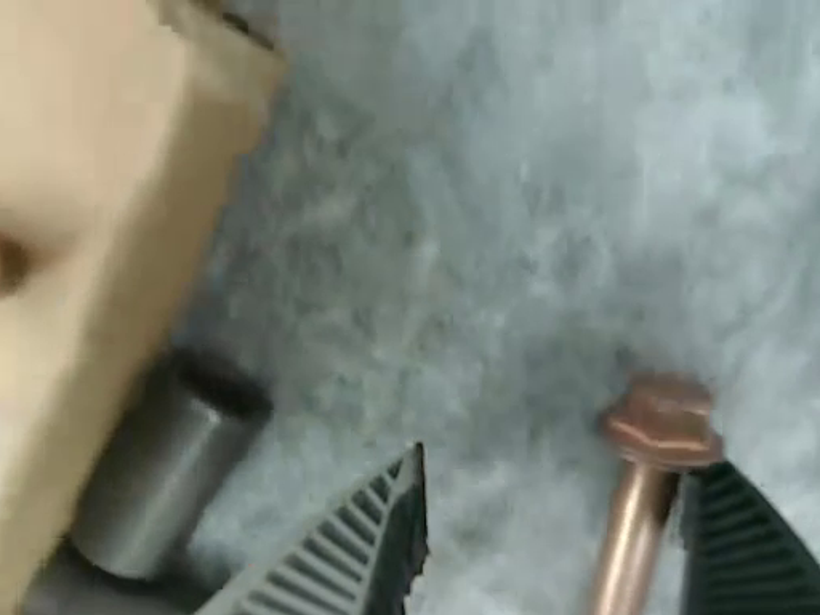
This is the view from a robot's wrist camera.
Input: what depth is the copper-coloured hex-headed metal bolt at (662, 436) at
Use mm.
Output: 113 mm.
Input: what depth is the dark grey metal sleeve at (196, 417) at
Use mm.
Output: 125 mm.
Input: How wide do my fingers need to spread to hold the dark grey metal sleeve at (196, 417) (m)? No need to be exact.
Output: 0.02 m.
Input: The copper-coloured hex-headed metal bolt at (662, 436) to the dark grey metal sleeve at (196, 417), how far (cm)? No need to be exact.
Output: 8 cm.
